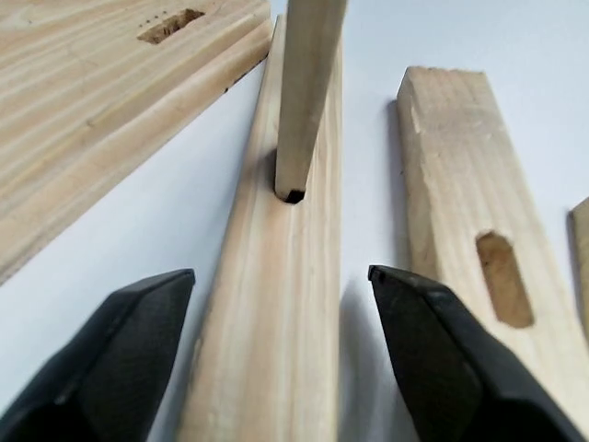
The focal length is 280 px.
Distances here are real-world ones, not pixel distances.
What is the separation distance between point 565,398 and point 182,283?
0.117 meters

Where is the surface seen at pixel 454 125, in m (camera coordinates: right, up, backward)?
(0.079, 0.057, -0.137)

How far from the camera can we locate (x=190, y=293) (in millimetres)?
92

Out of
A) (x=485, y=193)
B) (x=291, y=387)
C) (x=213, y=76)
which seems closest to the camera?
(x=291, y=387)

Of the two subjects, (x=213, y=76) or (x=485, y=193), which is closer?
(x=485, y=193)

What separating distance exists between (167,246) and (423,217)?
10.9 cm

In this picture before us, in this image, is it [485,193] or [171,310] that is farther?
[485,193]

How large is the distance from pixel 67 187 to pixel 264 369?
11.9 centimetres

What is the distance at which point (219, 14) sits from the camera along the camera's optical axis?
0.178 metres

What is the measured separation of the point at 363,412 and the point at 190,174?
129 mm

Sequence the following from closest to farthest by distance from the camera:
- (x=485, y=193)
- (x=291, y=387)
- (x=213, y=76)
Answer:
1. (x=291, y=387)
2. (x=485, y=193)
3. (x=213, y=76)

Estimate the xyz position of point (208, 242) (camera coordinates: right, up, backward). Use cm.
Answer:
(-3.7, -0.1, -12.3)

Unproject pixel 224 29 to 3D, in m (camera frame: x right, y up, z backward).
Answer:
(-0.041, 0.129, -0.170)

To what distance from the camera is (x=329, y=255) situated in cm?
9.6

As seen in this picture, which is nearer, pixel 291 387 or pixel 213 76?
pixel 291 387

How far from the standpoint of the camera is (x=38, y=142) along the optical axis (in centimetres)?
11.9

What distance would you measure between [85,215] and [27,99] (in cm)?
6.6

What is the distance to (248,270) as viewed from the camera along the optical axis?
91 millimetres

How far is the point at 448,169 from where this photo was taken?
0.400ft

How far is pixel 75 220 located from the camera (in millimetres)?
129

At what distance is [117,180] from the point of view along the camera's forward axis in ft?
0.465

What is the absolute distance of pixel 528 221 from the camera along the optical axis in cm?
11.0

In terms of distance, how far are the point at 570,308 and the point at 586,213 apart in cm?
6.4
